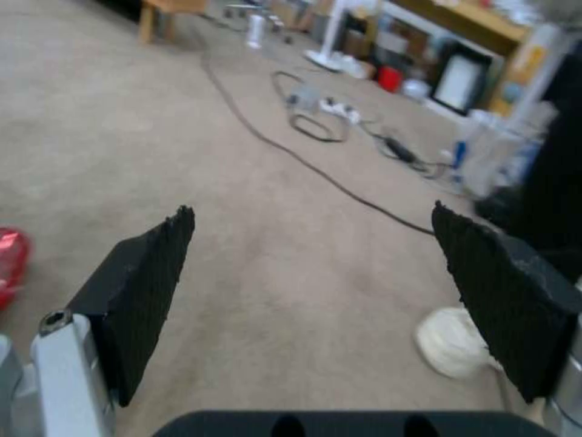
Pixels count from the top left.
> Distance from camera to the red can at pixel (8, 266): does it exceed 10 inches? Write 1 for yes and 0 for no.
1
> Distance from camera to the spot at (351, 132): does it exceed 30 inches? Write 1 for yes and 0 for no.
1
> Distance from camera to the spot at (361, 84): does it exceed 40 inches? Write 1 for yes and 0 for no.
1
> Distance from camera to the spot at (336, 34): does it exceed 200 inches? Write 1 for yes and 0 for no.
0
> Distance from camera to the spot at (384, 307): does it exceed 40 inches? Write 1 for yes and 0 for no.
0
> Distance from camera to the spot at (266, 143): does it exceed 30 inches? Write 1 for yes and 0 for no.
1
